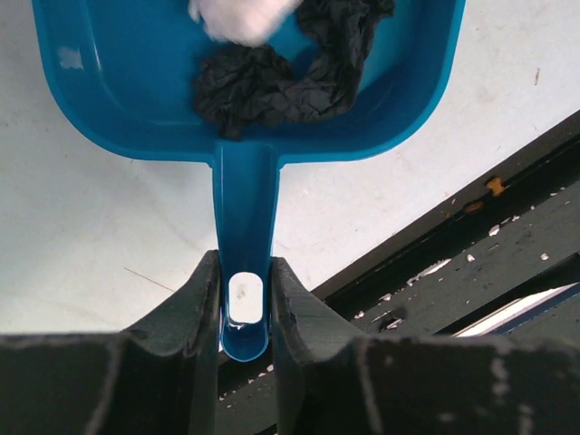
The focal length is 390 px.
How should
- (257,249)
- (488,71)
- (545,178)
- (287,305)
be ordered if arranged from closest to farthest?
1. (287,305)
2. (257,249)
3. (488,71)
4. (545,178)

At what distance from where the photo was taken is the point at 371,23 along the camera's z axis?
0.396 ft

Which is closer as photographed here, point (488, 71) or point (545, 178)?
point (488, 71)

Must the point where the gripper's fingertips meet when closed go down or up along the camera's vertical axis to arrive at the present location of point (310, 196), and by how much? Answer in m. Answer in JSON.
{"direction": "up", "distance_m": 0.029}

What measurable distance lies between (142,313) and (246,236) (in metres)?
0.11

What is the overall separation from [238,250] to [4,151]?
12.4cm

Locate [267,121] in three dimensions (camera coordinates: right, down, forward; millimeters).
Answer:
(-8, -32, 132)

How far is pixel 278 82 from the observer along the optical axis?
126 mm

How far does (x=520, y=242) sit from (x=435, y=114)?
84 mm

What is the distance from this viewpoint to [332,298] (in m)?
0.22

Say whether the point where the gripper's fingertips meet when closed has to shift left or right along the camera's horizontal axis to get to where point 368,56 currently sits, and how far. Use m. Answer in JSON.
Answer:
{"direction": "right", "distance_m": 0.041}

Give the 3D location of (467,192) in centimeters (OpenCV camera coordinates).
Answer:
(8.6, -1.2, 19.8)

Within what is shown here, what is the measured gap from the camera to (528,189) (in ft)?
0.66

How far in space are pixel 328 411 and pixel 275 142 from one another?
9.5 centimetres

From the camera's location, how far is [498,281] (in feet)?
0.71

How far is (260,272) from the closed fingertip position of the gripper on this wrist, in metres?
0.01

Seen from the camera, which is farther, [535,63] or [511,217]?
[511,217]

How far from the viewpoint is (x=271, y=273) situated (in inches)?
5.04

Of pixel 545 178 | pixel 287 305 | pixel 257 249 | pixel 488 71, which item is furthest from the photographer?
pixel 545 178

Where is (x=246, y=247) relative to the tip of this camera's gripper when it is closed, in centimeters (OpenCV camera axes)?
(0.0, -0.8, -1.6)

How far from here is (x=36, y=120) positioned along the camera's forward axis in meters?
0.16

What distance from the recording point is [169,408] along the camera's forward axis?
5.1cm

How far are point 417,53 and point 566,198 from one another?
5.00 inches

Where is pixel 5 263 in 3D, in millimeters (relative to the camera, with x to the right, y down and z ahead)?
(-147, 24, 187)

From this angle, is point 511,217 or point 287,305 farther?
point 511,217

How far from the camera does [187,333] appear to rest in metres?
0.07

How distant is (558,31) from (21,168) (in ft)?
0.79
